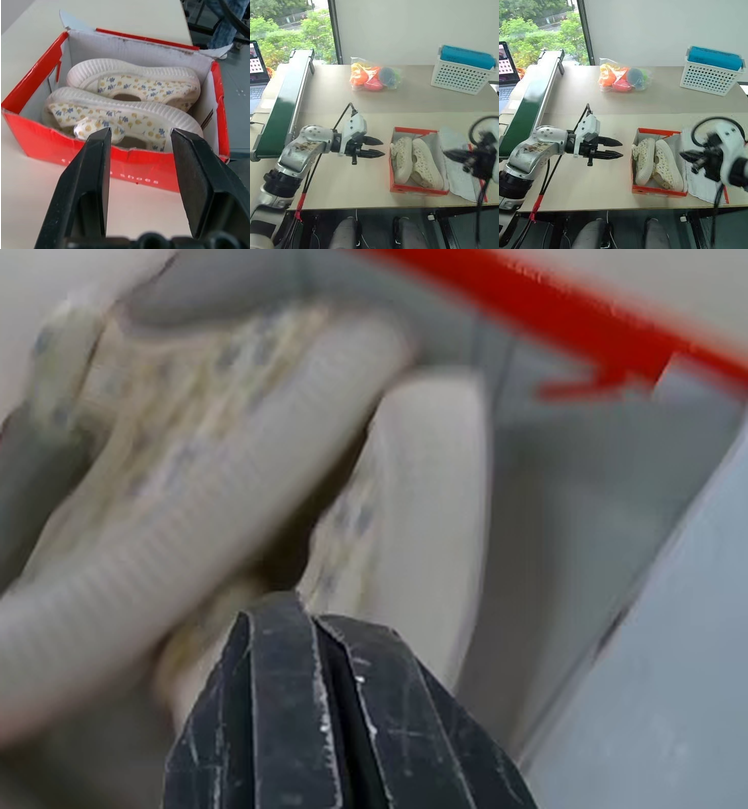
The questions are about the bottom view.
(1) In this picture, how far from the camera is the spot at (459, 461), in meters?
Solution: Roughly 0.201 m
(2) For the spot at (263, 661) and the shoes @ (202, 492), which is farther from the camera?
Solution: The shoes @ (202, 492)
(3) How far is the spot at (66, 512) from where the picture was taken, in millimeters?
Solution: Roughly 217 mm
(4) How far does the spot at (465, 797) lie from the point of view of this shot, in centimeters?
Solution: Roughly 6.3 cm
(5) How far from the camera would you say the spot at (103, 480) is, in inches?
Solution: Roughly 8.6 in
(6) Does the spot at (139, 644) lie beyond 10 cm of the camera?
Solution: Yes
